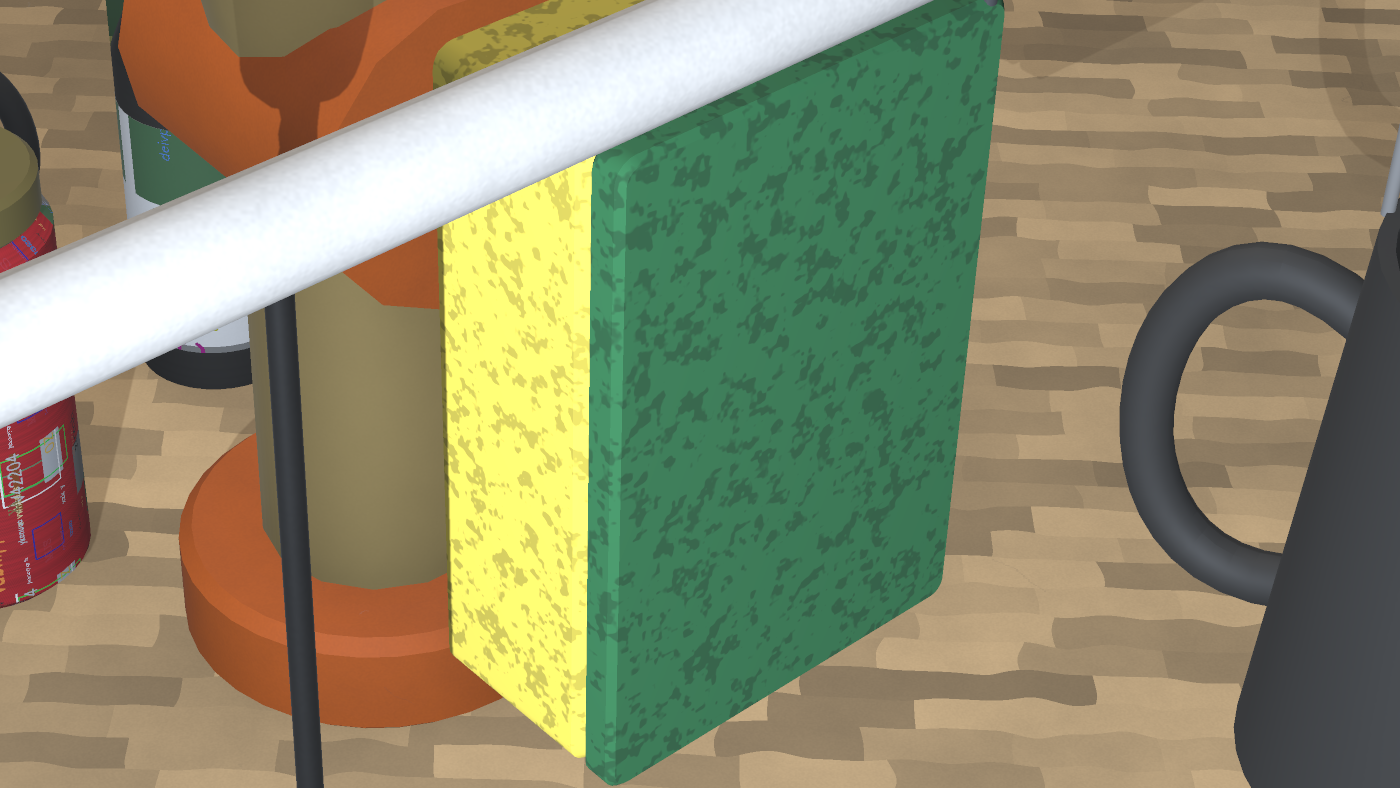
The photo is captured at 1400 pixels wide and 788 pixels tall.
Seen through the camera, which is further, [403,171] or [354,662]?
[354,662]

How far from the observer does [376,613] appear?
803 mm

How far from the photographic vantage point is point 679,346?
34.5 cm

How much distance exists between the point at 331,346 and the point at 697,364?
424 mm

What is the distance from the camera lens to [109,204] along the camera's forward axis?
40.50 inches

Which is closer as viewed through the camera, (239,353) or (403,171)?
(403,171)

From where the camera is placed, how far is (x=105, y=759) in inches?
31.56

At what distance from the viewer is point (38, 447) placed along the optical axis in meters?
0.820

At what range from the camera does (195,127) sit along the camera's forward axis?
73.9 centimetres

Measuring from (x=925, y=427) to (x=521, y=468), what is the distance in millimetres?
61

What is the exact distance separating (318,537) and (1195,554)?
0.348 meters

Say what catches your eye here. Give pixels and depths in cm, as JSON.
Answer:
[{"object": "sponge", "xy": [712, 383], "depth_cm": 35.3}]

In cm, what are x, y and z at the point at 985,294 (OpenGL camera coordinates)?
(10.1, 3.5, -100.3)

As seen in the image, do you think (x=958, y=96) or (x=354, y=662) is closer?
(x=958, y=96)

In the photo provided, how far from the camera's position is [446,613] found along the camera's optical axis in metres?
0.804

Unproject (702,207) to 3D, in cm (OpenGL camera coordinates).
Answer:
(0.0, 2.2, -33.5)

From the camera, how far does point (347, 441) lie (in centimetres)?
78.0

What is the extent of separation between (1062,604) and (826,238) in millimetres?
531
